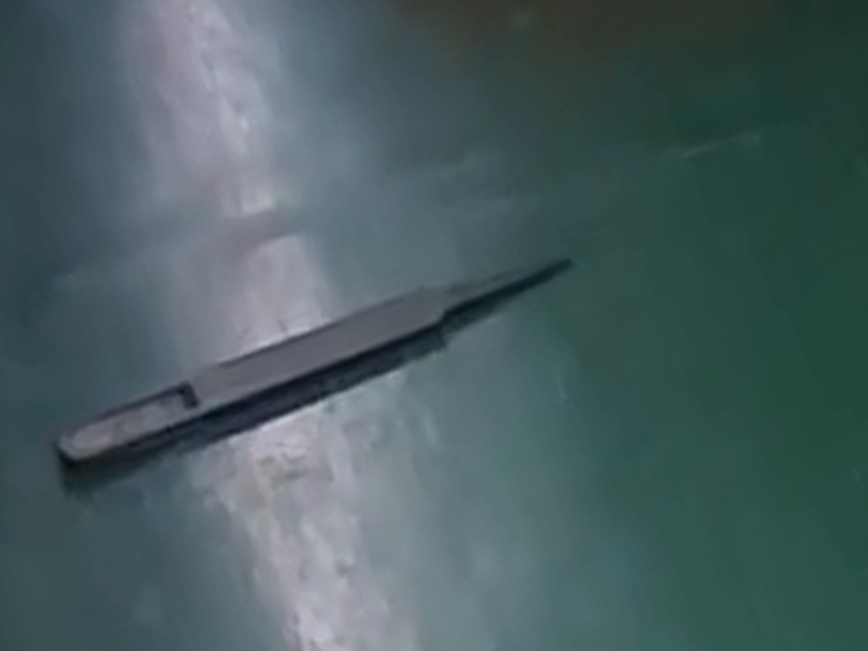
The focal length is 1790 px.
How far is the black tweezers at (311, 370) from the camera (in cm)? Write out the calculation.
Edges: (57, 458), (568, 265)
Actual size across the view ≈ 11.2 cm
Apparent size = sqrt((568 - 57)^2 + (458 - 265)^2) = 546 px
Depth = focal length * actual size / apparent size = 1790 * 11.2 / 546 = 36.7 cm
